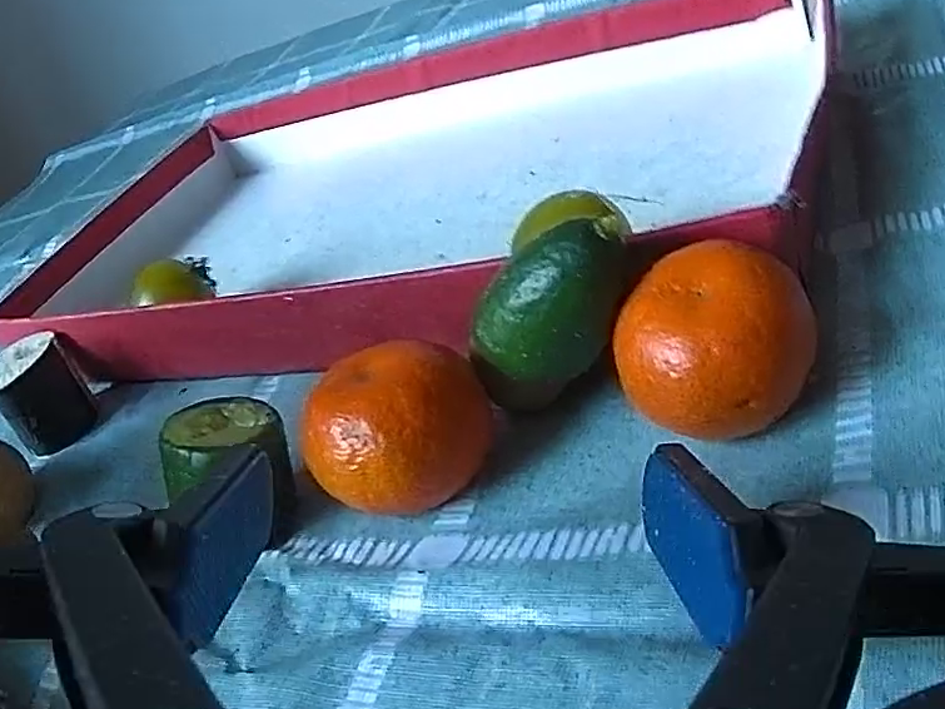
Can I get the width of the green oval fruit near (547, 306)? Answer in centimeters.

About 3.2 centimeters.

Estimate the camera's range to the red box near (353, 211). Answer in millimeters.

About 395 millimeters.

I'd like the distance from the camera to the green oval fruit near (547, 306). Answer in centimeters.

About 21.1 centimeters.

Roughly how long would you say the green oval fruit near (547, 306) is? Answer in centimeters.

About 4.5 centimeters.

